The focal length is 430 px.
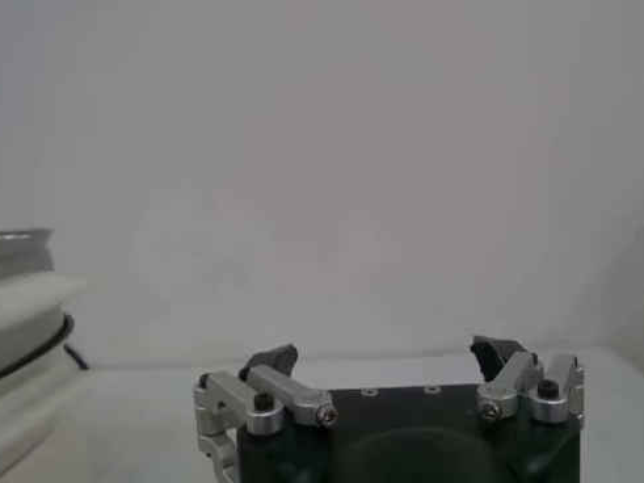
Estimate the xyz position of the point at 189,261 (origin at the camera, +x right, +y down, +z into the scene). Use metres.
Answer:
(-0.180, 0.028, 0.610)

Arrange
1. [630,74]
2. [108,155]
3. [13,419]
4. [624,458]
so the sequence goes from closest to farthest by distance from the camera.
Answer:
[13,419]
[624,458]
[630,74]
[108,155]

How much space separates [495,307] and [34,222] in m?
0.642

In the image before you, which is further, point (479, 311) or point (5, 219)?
point (5, 219)

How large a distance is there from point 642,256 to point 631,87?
0.205 meters

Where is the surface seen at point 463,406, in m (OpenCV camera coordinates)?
(0.050, 0.058, 0.147)

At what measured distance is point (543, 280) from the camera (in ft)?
1.743

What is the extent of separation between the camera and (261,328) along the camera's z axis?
24.18 inches

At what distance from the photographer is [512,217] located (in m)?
0.524

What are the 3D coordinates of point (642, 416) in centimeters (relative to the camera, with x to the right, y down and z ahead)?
(30.2, 16.6, 37.5)

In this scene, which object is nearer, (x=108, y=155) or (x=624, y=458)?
(x=624, y=458)

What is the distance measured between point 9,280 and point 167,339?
0.390m

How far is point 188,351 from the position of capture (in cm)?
63.9

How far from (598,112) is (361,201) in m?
0.303

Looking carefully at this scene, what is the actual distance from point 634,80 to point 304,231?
43.5 cm

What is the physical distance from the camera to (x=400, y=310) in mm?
575

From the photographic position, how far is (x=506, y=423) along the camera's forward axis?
0.449 feet

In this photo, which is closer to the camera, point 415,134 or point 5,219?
point 415,134

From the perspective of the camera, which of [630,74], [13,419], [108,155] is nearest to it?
[13,419]

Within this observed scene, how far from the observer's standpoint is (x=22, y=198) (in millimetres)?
632

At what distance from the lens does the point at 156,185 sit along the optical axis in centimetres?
59.5

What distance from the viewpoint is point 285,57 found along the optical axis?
0.535 m

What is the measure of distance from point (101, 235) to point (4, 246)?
0.362 m
